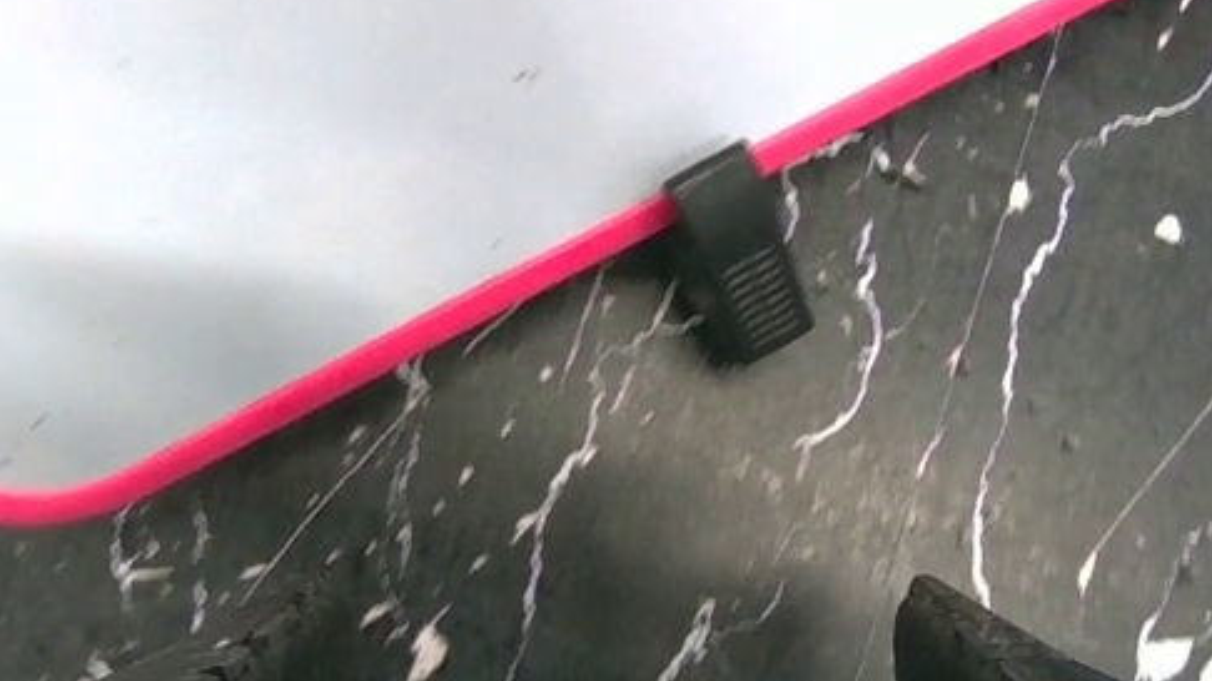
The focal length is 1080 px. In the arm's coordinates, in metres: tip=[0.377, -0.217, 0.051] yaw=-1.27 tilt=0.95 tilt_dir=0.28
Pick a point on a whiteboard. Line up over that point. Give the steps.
Whiteboard: at (223, 88)
Going straight down, the gripper lands at: (616, 592)
Gap right in the picture ≈ -0.046 m
Gap up in the picture ≈ 0.059 m
Picture right, in the arm's axes = (cos(yaw), sin(yaw)) = (cos(-1.27), sin(-1.27)) = (0.296, -0.955)
Picture up, in the arm's axes = (-sin(yaw), cos(yaw)) = (0.955, 0.296)
Move = gap right × picture right + gap up × picture up = -0.046 × (0.296, -0.955) + 0.059 × (0.955, 0.296) = (0.043, 0.061) m
Goal = tip + move = (0.377, -0.217) + (0.043, 0.061) = (0.420, -0.156) m
Distance to move = √(0.043² + 0.061²) = 0.075 m
Lined up before moving (within 0.02 m)? 0.075 ≥ 0.02, so no
